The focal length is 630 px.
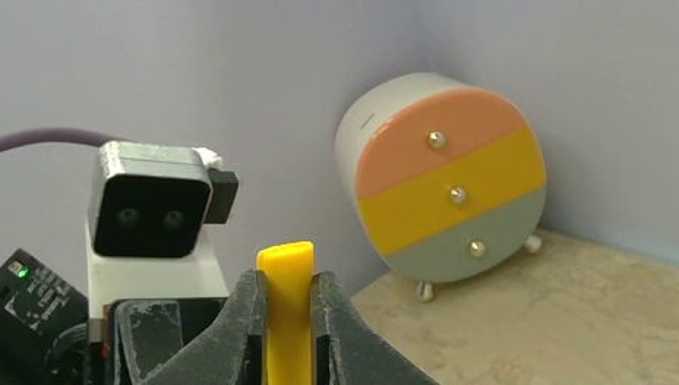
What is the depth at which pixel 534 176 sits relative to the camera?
78.1 centimetres

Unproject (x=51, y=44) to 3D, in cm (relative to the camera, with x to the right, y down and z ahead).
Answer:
(-31.7, -16.3, 68.0)

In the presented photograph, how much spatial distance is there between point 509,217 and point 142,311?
24.71 inches

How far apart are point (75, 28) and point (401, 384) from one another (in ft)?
2.329

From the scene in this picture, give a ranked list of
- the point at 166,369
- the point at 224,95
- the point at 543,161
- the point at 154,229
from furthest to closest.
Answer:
the point at 543,161, the point at 224,95, the point at 154,229, the point at 166,369

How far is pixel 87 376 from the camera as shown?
0.234 metres

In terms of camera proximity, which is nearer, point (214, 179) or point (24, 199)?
point (214, 179)

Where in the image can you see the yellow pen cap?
[286, 327]

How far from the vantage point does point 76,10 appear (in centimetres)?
68.8

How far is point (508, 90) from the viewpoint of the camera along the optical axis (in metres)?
0.853

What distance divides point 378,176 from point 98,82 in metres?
0.340

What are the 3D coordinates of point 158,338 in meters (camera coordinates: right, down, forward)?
(-0.066, 0.053, 0.224)

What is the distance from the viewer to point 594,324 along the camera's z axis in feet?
2.301

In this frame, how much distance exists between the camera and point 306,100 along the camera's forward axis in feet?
2.823

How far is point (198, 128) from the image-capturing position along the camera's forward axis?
2.577 feet

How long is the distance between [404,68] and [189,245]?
2.360 ft

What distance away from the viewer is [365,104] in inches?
33.48

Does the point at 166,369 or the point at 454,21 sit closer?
the point at 166,369
